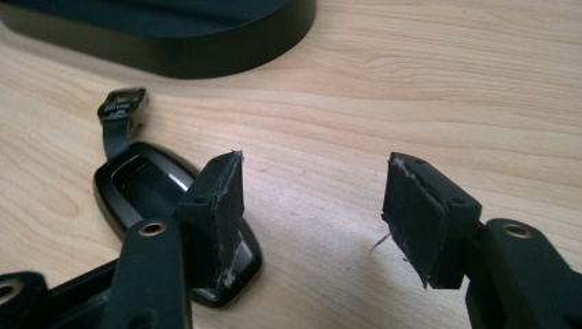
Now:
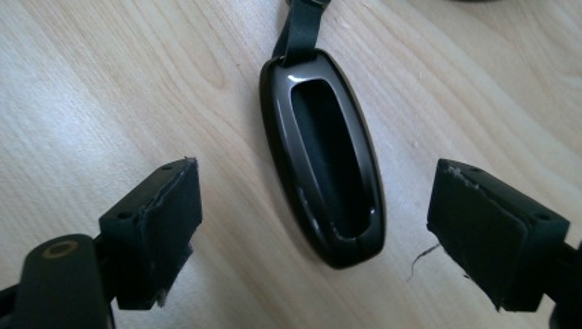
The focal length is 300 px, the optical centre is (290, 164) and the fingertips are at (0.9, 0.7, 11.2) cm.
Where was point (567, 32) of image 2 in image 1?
[350, 41]
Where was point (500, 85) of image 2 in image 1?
[318, 94]
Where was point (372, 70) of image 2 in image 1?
[203, 139]
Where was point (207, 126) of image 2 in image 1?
[66, 250]
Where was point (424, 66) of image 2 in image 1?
[246, 114]
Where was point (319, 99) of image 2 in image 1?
[151, 176]
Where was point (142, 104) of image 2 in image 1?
[4, 262]
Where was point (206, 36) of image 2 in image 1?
[59, 185]
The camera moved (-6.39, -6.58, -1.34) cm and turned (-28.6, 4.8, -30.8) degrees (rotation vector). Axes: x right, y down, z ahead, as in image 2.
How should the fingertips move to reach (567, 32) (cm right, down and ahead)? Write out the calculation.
Match in image 1: (350, 41)
Lens distortion: small
With the camera's turn undone = (350, 41) rotated by (28.6, -4.8, 30.8) degrees = (465, -114)
Disparity in y = -114 − 32 = -146 px
Pixels from centre = -114 − 164 = -278 px
Depth = (focal length × move down − pixels from centre × move ahead) ÷ disparity = (300 × (-6.58) − (-278) × (-1.34)) ÷ (-146) = (-1974 − 372.52) ÷ (-146) = -2346.52 ÷ (-146) = 16.1 cm
Right of the camera = (x − centre x) × depth ÷ focal length = (567 − 290) × 16.1 ÷ 300 = 14.9 cm
Down from the camera = (y − centre y) × depth ÷ focal length = (32 − 164) × 16.1 ÷ 300 = -7.1 cm
From the fingertips = (right, down, depth) − fingertips = (14.9, -7.1, 16.1) − (0.9, 0.7, 11.2) = (14.0, -7.8, 4.9) cm
If I closed now, would that point be between the fingertips? no
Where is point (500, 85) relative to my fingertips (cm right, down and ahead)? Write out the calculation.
Match in image 1: (318, 94)
Lens distortion: small
With the camera's turn undone = (318, 94) rotated by (28.6, -4.8, 30.8) degrees = (385, -65)
Disparity in y = -65 − 85 = -150 px
Pixels from centre = -65 − 164 = -229 px
Depth = (focal length × move down − pixels from centre × move ahead) ÷ disparity = (300 × (-6.58) − (-229) × (-1.34)) ÷ (-150) = (-1974 − 306.86) ÷ (-150) = -2280.86 ÷ (-150) = 15.2 cm
Right of the camera ≈ 10.8 cm
Down from the camera ≈ -4.0 cm
From the fingertips = (right, down, depth) − fingertips = (10.8, -4.0, 15.2) − (0.9, 0.7, 11.2) = (9.9, -4.7, 4.0) cm
If I closed now, would that point be between the fingertips? no
